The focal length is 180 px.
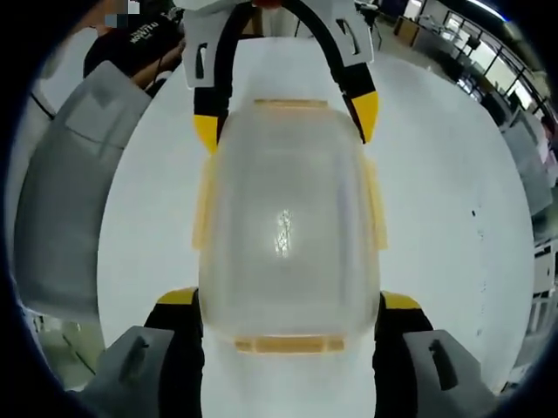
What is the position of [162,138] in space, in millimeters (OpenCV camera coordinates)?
(-185, -110, 216)

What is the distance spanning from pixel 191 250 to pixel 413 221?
24.9 cm

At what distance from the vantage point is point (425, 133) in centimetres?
22.5

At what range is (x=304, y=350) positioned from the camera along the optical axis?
8.3 centimetres

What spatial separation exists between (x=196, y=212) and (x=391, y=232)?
0.21 meters

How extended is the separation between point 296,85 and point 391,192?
0.707ft

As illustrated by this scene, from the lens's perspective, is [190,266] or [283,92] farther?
[283,92]

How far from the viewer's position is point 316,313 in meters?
0.09

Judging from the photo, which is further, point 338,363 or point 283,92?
point 283,92

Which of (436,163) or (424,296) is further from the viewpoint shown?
(436,163)

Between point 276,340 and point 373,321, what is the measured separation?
0.06 metres

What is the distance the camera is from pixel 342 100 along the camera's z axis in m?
0.24

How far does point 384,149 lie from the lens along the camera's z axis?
20.9 cm

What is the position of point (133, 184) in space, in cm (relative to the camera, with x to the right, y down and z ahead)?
(-21.6, -4.0, 19.4)

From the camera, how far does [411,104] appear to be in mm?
249

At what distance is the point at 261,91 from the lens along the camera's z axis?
0.24 m

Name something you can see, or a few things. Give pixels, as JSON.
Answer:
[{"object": "grey chair", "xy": [70, 192]}]

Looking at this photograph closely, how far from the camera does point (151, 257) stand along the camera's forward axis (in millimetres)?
166
